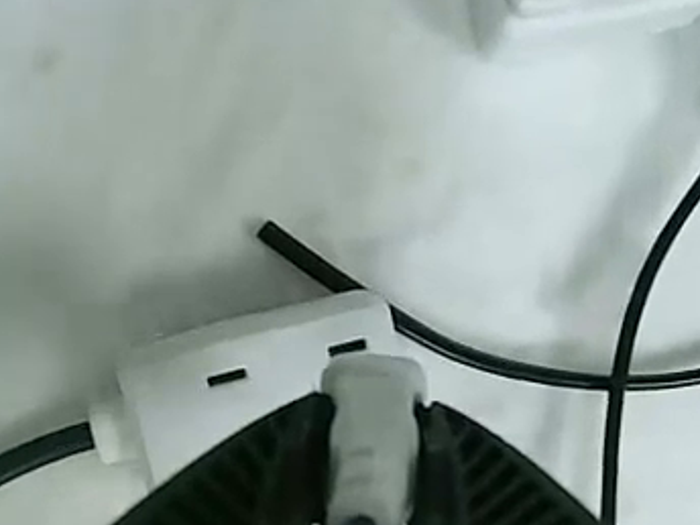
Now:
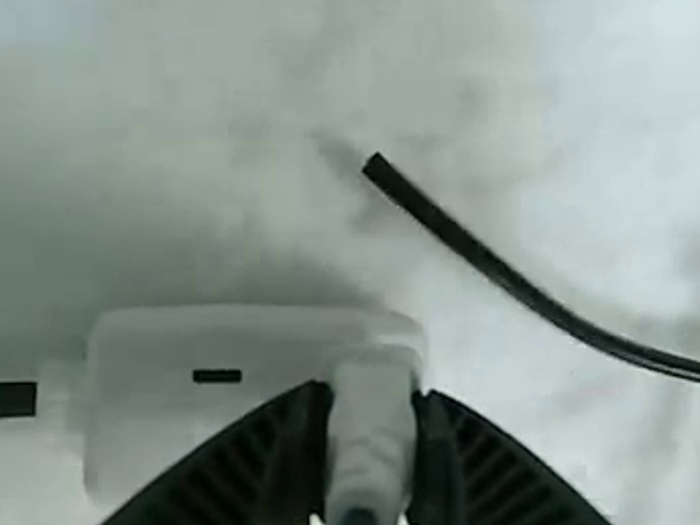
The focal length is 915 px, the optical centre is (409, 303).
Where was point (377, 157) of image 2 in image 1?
[270, 225]
